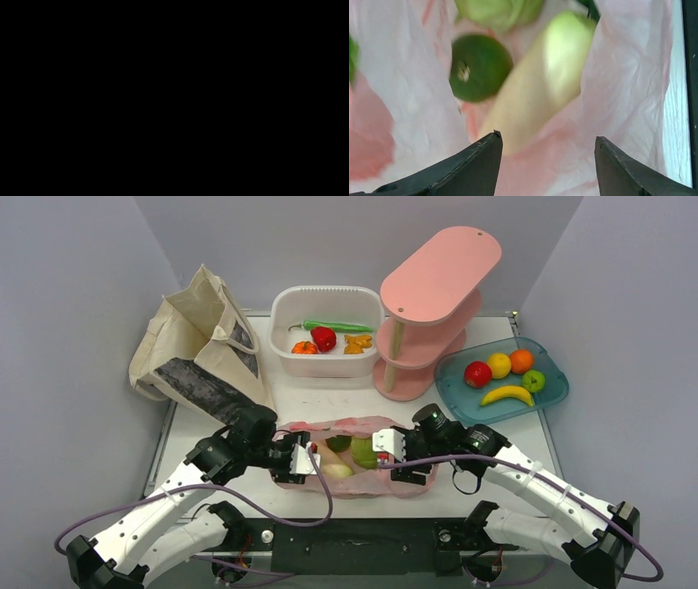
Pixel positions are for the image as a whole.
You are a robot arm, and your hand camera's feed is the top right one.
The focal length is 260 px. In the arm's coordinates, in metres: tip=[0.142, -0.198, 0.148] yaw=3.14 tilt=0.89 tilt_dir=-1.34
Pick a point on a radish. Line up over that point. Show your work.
Radish: pixel (542, 78)
Where the gripper would land: (588, 123)
Error right in the image ≈ -0.034 m
Error up in the image ≈ 0.045 m
Image right, in the arm's axes = (cos(yaw), sin(yaw)) = (cos(3.14), sin(3.14)) = (-1.000, 0.002)
Image up, in the arm's axes = (-sin(yaw), cos(yaw)) = (-0.002, -1.000)
Move = error right * image right + error up * image up = -0.034 * (-1.000, 0.002) + 0.045 * (-0.002, -1.000) = (0.034, -0.045) m
Goal = tip + move = (0.142, -0.198) + (0.034, -0.045) = (0.176, -0.243) m
Distance to move = sqrt(0.034^2 + (-0.045)^2) = 0.056 m
Lined up before the move (within 0.02 m)? 0.056 >= 0.02, so no
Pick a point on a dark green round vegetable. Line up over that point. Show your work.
Dark green round vegetable: pixel (480, 67)
Where the gripper would land: (588, 123)
Error right in the image ≈ -0.100 m
Error up in the image ≈ 0.057 m
Image right, in the arm's axes = (cos(yaw), sin(yaw)) = (cos(3.14), sin(3.14)) = (-1.000, 0.002)
Image up, in the arm's axes = (-sin(yaw), cos(yaw)) = (-0.002, -1.000)
Move = error right * image right + error up * image up = -0.100 * (-1.000, 0.002) + 0.057 * (-0.002, -1.000) = (0.100, -0.057) m
Goal = tip + move = (0.142, -0.198) + (0.100, -0.057) = (0.242, -0.255) m
Distance to move = sqrt(0.100^2 + (-0.057)^2) = 0.115 m
Lined up before the move (within 0.02 m)? 0.115 >= 0.02, so no
